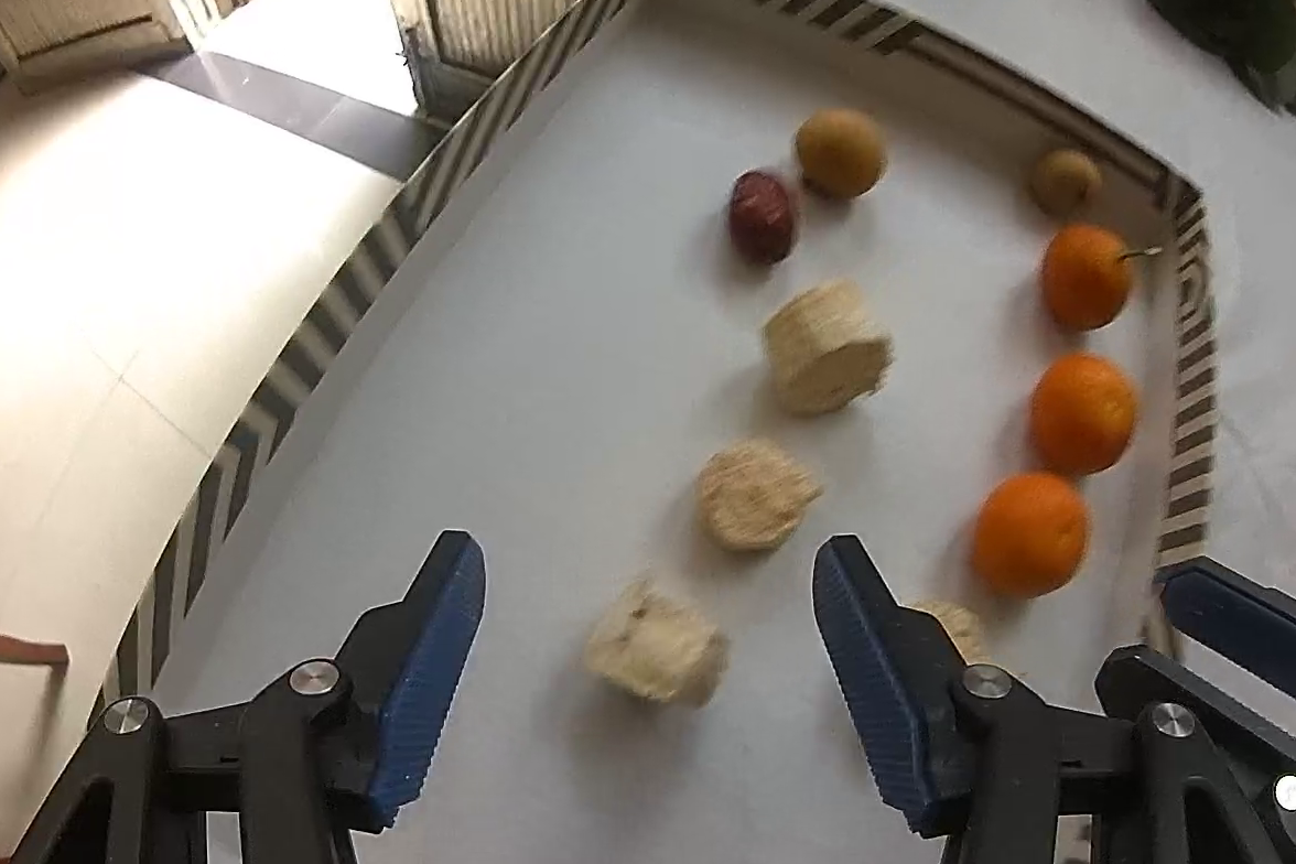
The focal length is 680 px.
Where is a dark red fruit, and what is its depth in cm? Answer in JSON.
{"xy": [762, 212], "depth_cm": 17.9}
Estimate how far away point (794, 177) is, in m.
0.204
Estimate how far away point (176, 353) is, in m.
1.009
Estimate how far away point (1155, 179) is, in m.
0.189
